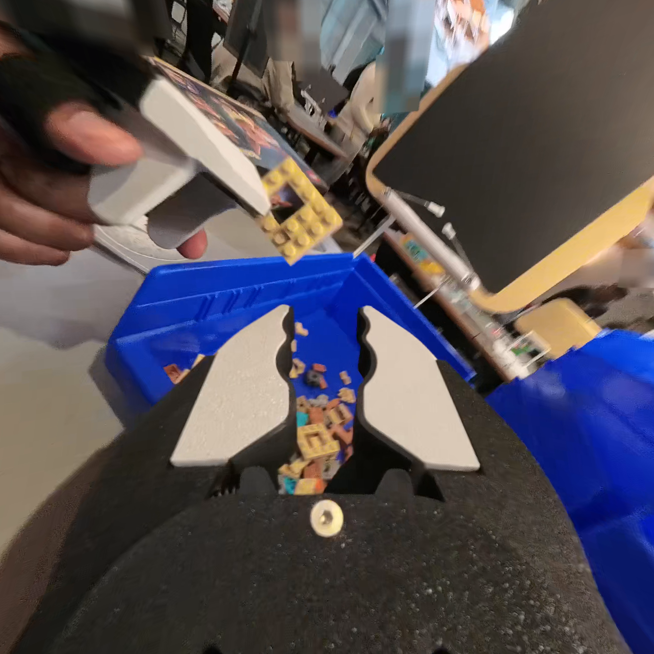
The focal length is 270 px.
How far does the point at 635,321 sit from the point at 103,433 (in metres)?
5.56

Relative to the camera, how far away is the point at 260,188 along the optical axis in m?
0.12

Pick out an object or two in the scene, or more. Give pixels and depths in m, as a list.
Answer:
- printed box [230, 117]: 0.479 m
- blue bin [247, 276]: 0.208 m
- grey table [42, 354]: 0.177 m

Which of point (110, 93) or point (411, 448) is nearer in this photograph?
point (411, 448)

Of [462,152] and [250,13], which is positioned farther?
[250,13]

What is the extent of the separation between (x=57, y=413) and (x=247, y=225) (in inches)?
13.73

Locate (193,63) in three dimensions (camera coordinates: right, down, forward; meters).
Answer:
(-0.904, -1.784, 1.861)

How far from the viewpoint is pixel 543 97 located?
0.39m

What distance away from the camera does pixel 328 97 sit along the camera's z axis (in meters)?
2.44

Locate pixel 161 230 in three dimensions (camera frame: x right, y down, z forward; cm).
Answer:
(-9.1, -5.3, 15.0)

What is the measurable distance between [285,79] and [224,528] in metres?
2.60

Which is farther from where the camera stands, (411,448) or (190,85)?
(190,85)

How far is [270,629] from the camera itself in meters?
0.04

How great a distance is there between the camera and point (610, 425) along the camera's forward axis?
0.16 m

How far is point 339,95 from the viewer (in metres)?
2.42

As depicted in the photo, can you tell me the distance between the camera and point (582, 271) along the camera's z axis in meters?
3.13

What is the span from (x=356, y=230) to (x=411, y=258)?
7.665 feet

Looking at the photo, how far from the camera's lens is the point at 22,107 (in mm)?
92
